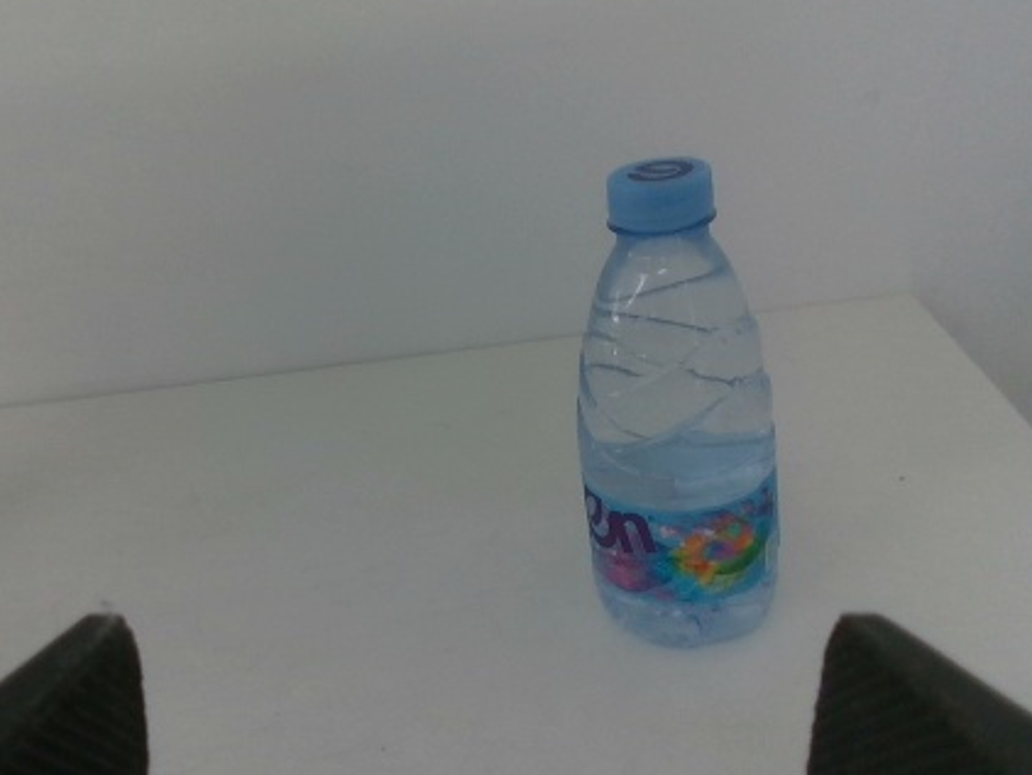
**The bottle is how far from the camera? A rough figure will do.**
0.33 m.

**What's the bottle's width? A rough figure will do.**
0.06 m.

